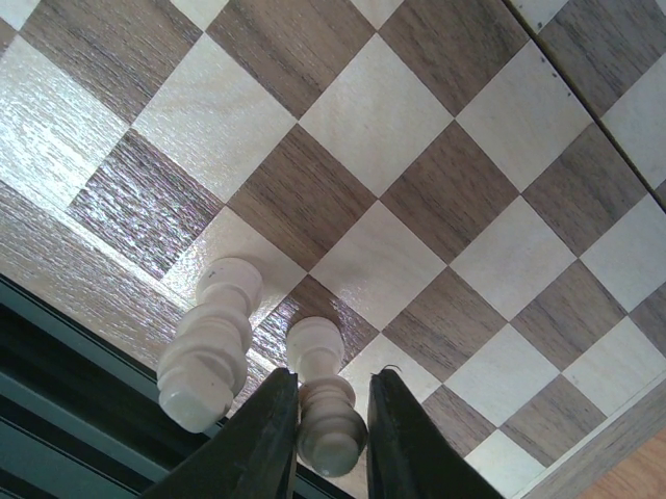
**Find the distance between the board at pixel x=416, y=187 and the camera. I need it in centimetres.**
approx. 11.6 cm

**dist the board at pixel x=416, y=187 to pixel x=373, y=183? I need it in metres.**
approx. 0.013 m

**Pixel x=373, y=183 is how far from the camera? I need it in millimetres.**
approx. 114 mm

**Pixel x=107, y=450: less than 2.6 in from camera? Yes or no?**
no

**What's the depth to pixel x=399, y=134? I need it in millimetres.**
approx. 111 mm

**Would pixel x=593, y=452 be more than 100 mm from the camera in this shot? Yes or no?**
yes

